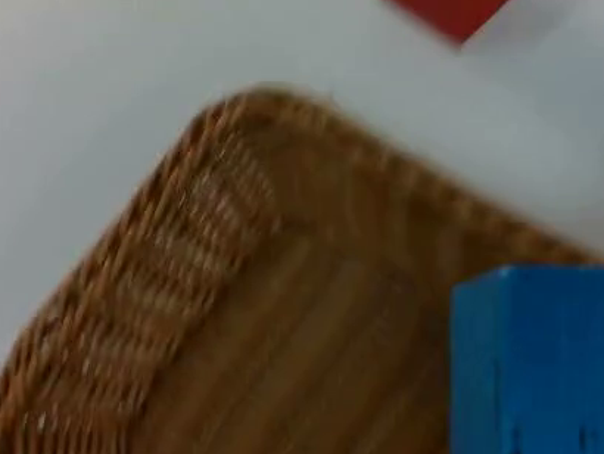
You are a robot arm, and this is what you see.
how far apart pixel x=145, y=133 and pixel x=588, y=232
Measure in cm. Format: JSON
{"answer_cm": 20}
Is pixel x=475, y=245 nearer to the camera than pixel x=507, y=322, or the other way round? Format: JSON
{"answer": "pixel x=507, y=322"}
I want to know how far pixel x=588, y=232 is from the camera. Measure in cm. Format: JSON
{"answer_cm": 37}
What's the 3D distance pixel x=507, y=322 to pixel x=296, y=302? Measure in cm. Format: JSON
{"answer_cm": 27}
Am I right that pixel x=380, y=227 is closer to the camera than pixel x=145, y=133, or not? Format: JSON
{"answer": true}
please estimate depth for pixel x=296, y=302
Measure in cm. Format: JSON
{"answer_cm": 37}
What's the as-the-crow-flies distance from pixel x=475, y=245 to pixel x=380, y=227? Measure in cm. Format: JSON
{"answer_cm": 5}
What's the depth to pixel x=338, y=233? Measure in cm. Format: JSON
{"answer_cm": 37}
